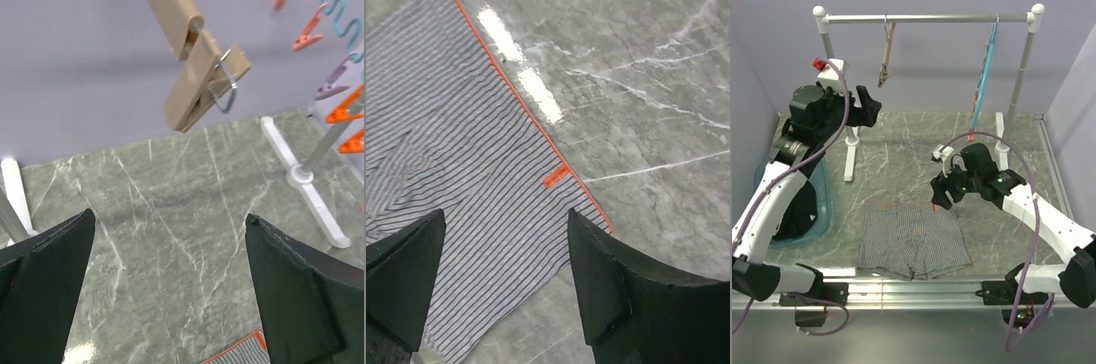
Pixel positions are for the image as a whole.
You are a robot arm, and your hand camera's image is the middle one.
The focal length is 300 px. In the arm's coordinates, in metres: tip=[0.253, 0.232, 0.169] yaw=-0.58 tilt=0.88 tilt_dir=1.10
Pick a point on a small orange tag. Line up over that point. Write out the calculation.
Small orange tag: pixel (555, 180)
Going straight down, the gripper lands at: (532, 198)
Gap right in the image ≈ 0.023 m
Gap up in the image ≈ 0.019 m
Image right, in the arm's axes = (cos(yaw), sin(yaw)) = (cos(-0.58), sin(-0.58)) = (0.836, -0.548)
Image up, in the arm's axes = (-sin(yaw), cos(yaw)) = (0.548, 0.836)
Move = gap right * image right + gap up * image up = 0.023 * (0.836, -0.548) + 0.019 * (0.548, 0.836) = (0.030, 0.003) m
Target = tip + move = (0.253, 0.232) + (0.030, 0.003) = (0.283, 0.235) m
Distance to move = sqrt(0.030^2 + 0.003^2) = 0.030 m
Already lined up (within 0.02 m)? 0.030 >= 0.02, so no
